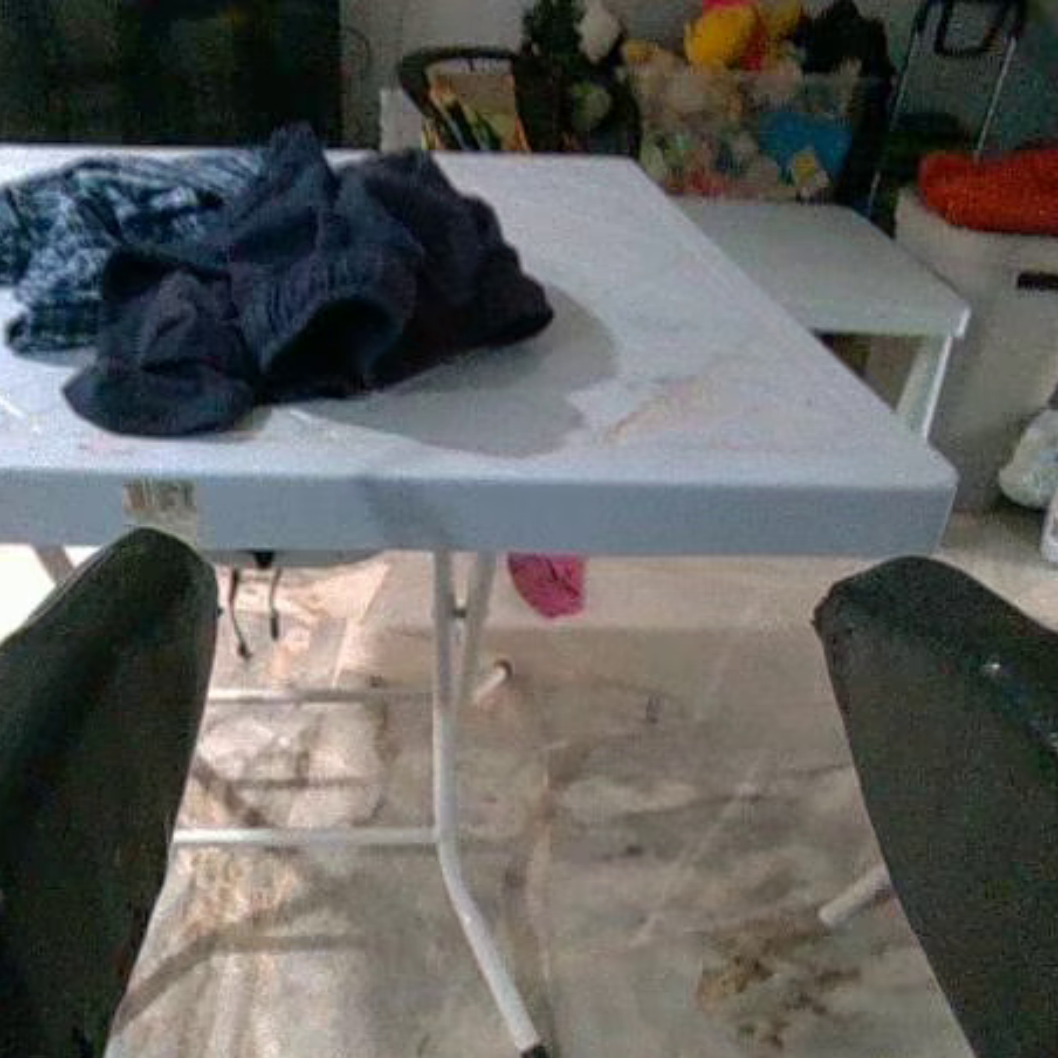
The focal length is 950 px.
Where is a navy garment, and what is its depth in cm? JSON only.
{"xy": [338, 279], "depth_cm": 44.1}
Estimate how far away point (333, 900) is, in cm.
107.3
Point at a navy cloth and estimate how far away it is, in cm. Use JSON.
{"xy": [43, 235], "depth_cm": 61.2}
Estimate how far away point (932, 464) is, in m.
0.46
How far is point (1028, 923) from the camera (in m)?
0.07
